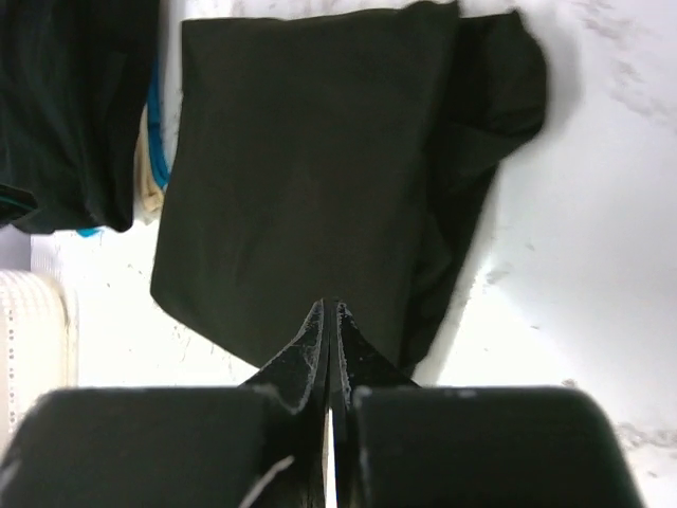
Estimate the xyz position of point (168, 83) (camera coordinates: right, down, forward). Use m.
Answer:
(-0.155, -0.158, 0.378)

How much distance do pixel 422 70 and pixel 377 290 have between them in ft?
0.32

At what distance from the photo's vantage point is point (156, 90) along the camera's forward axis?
0.39m

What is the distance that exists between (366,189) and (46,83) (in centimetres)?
30.5

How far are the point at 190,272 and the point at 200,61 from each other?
0.458 feet

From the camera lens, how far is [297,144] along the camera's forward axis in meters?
0.22

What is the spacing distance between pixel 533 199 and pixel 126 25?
352mm

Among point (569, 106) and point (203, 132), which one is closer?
point (569, 106)

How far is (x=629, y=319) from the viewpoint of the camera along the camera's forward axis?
0.17 meters

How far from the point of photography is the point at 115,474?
0.03 metres

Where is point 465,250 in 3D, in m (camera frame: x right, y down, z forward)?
(0.064, -0.002, 0.204)

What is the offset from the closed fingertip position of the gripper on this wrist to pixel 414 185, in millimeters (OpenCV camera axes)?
(35, -50, 27)

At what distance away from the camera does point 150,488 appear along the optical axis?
0.03m

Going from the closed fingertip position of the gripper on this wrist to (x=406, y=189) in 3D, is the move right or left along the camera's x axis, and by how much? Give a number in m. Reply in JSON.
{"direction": "right", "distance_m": 0.032}

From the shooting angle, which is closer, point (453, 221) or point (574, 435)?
point (574, 435)

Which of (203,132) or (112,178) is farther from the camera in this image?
(112,178)

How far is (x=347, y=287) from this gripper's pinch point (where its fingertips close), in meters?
0.06

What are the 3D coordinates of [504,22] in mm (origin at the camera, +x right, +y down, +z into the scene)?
(71, -99, 174)

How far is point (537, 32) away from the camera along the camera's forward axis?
0.605 feet

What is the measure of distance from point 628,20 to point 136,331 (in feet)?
1.50

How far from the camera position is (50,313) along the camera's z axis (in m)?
0.54

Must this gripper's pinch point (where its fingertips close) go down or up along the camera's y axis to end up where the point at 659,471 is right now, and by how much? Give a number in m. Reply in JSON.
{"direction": "down", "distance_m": 0.065}

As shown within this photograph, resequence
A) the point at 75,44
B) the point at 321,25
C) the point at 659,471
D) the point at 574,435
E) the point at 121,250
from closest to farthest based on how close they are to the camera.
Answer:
the point at 574,435, the point at 659,471, the point at 321,25, the point at 75,44, the point at 121,250

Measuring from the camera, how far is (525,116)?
0.17 metres

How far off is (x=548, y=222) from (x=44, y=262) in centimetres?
67.9

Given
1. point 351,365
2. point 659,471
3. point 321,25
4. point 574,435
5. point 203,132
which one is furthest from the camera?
point 203,132

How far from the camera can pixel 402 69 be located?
18.3 cm
